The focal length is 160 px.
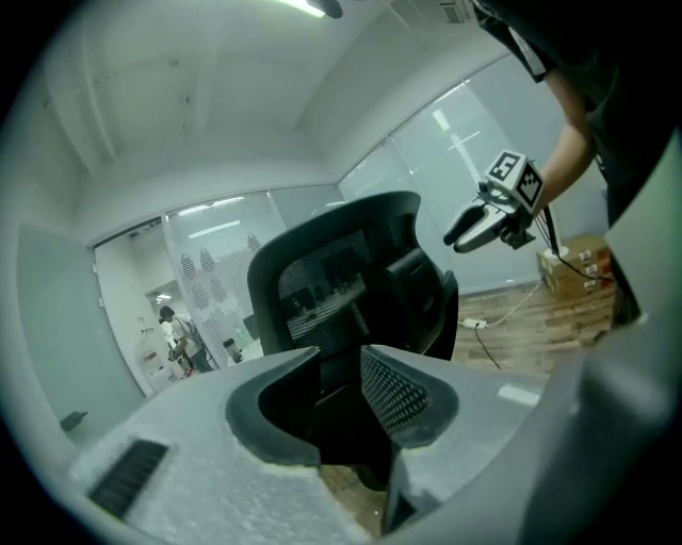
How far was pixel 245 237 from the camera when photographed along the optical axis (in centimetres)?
164.2

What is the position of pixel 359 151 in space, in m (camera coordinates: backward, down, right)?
(-2.080, -1.775, 0.280)

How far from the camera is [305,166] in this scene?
2.330 m

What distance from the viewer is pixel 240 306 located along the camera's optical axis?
4.845ft

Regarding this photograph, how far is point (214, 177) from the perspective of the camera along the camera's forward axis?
1470 millimetres

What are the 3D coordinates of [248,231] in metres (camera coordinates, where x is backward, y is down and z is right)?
(-1.676, -0.444, -1.056)

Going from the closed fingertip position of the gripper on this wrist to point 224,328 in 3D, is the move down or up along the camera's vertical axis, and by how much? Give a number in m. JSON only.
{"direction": "down", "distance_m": 0.522}

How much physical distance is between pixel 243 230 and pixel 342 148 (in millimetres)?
1967

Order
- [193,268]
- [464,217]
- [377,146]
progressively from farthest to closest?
[377,146] > [193,268] > [464,217]

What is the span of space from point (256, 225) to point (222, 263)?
0.593 metres

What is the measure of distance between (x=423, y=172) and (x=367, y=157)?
2.845ft

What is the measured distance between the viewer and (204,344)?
3.869ft

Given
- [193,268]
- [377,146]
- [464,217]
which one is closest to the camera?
[464,217]

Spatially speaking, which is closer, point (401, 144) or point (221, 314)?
point (221, 314)

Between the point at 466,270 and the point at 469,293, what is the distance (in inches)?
11.91

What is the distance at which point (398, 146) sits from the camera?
175.3cm

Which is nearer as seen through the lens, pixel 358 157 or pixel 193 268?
pixel 193 268

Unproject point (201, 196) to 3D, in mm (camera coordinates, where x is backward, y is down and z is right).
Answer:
(-1362, -820, -1539)

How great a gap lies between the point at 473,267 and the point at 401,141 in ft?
6.199

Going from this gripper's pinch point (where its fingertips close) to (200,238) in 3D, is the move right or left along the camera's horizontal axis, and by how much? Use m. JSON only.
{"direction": "left", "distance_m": 1.458}

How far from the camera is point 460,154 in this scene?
1.346 m

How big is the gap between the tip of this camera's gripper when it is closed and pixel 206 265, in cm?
184.8

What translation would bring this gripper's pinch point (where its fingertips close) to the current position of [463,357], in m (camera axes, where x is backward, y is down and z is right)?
(-0.897, 0.641, 0.962)

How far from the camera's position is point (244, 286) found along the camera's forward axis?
154.5cm

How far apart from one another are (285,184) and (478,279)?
290.4cm

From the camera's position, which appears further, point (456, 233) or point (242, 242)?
point (242, 242)

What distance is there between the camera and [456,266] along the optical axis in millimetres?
1875
